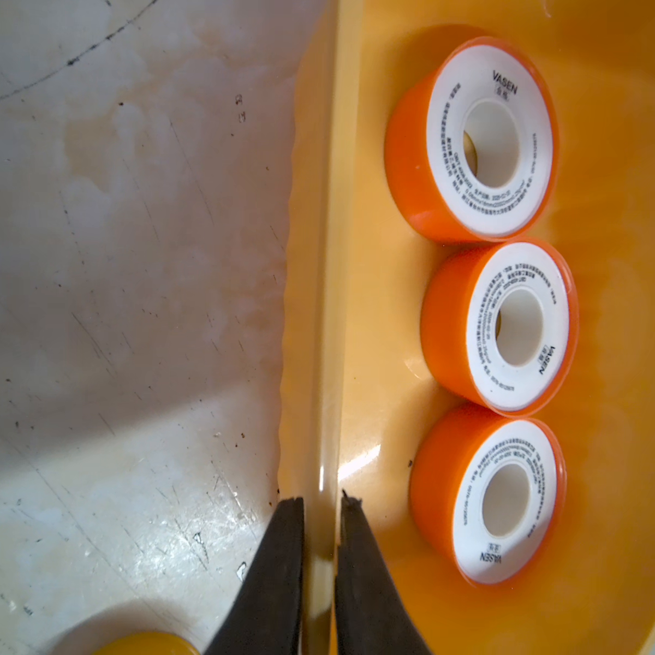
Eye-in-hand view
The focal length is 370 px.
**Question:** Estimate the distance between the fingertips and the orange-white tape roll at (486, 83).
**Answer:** About 15.4 centimetres.

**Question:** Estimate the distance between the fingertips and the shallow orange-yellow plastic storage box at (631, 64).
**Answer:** About 20.3 centimetres.

